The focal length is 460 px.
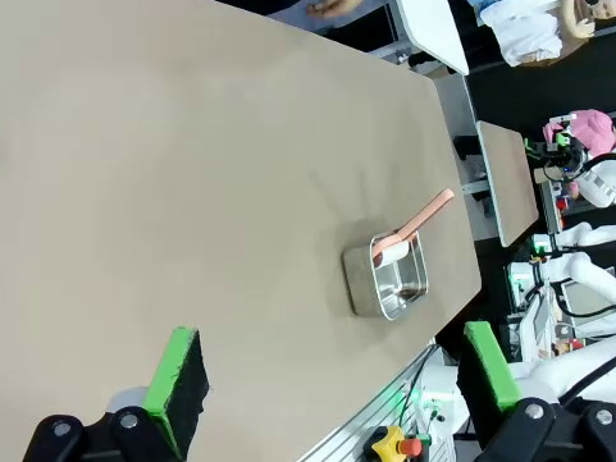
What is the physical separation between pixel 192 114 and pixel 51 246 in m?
0.226

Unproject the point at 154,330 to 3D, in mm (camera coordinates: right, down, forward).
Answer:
(-145, 95, 416)

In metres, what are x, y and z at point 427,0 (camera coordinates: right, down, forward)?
(0.407, -0.792, 1.428)

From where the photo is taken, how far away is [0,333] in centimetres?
29.8

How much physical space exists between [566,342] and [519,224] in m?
1.220

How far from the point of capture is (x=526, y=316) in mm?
2111

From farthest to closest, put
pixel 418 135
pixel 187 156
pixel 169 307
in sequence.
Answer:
1. pixel 418 135
2. pixel 187 156
3. pixel 169 307

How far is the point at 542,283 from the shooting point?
2047mm

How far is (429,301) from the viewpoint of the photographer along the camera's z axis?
916mm

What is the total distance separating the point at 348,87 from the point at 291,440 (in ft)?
1.941

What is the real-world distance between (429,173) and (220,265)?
683mm

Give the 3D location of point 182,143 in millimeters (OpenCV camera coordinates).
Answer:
(-135, -92, 480)

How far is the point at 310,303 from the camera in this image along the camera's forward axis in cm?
61.0

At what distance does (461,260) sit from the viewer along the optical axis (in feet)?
3.663

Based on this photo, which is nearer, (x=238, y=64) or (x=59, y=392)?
(x=59, y=392)

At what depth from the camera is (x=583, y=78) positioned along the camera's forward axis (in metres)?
3.619

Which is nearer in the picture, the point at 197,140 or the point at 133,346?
the point at 133,346

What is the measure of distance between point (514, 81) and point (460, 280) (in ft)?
12.365

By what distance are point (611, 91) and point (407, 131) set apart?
12.123ft

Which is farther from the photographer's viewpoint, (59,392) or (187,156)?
(187,156)

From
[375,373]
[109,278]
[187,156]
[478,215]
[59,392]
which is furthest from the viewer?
[478,215]

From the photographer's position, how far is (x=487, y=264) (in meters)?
2.117

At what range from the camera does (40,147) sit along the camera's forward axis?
349mm
